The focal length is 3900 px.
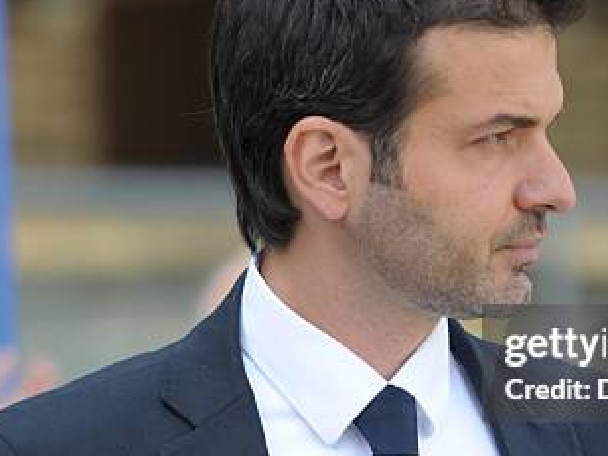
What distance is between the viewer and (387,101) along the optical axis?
3.63m

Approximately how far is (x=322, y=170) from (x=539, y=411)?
0.33 m

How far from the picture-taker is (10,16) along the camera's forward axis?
25351mm

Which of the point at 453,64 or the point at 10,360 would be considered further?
the point at 10,360

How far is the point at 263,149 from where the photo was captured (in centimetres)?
384

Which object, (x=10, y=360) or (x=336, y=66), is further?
(x=10, y=360)

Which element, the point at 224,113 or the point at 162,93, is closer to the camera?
the point at 224,113

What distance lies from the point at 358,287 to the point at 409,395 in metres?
0.12

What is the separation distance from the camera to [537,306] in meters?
3.82

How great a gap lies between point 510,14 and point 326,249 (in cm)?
32

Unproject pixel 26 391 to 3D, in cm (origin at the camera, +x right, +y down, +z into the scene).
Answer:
(-44, 26, 619)

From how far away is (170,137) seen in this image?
90.2ft

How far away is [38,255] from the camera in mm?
18541

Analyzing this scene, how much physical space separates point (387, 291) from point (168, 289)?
13971mm

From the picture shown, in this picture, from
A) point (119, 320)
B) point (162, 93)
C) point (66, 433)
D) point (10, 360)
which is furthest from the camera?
point (162, 93)

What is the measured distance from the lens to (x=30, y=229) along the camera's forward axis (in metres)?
19.1

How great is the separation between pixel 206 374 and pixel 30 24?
2208 cm

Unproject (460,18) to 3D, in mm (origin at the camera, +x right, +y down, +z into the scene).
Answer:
(145, -193, 3604)

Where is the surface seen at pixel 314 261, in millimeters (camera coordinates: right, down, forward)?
(11, 33, 3791)

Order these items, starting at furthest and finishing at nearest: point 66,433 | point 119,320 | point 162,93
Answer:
point 162,93
point 119,320
point 66,433

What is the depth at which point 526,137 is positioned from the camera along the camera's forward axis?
3.61 meters

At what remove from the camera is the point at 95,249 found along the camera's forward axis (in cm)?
1861

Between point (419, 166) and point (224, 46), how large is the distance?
1.04 ft
